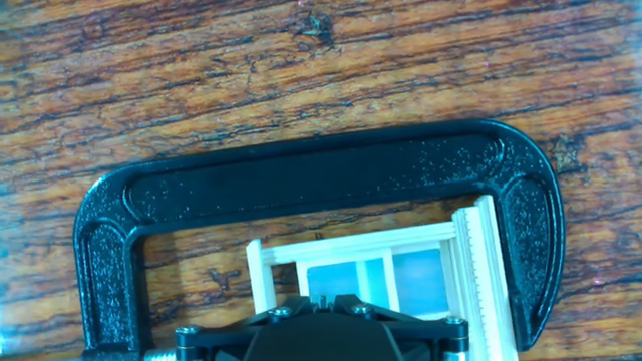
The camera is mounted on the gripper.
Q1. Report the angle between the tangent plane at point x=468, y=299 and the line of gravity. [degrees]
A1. 42 deg

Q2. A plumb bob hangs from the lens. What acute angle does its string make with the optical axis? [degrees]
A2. 2 deg

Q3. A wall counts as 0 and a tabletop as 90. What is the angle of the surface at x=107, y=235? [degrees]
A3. 83 deg

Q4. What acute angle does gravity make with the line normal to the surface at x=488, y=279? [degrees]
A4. 14 deg

